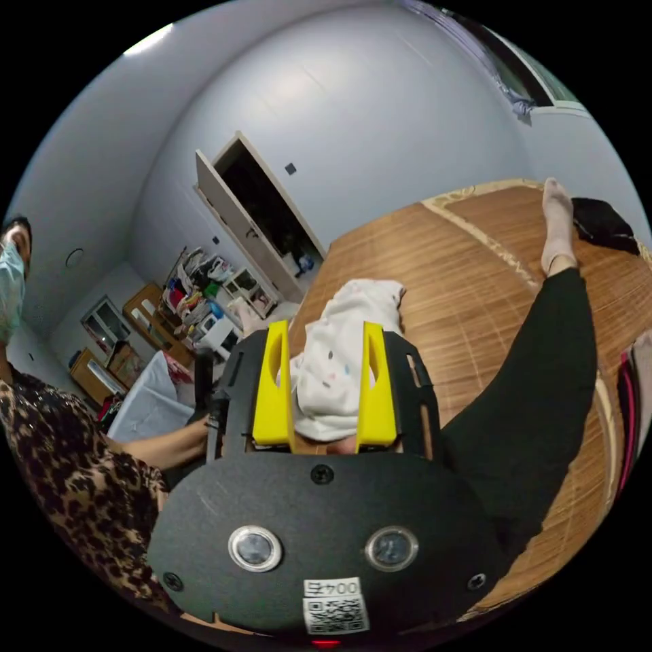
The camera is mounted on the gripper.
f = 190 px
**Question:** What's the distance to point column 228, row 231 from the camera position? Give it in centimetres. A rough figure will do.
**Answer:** Around 247 centimetres

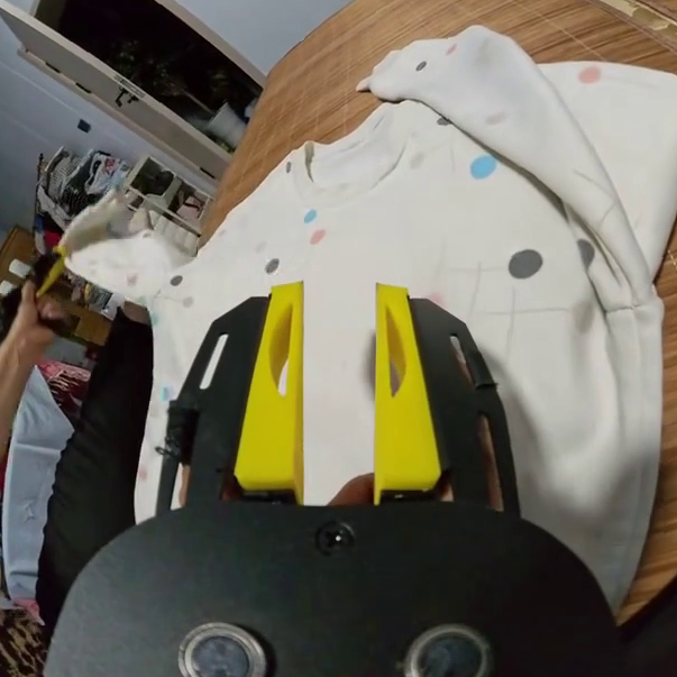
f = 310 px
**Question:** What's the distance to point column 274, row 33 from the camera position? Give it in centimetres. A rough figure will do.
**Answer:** Around 130 centimetres

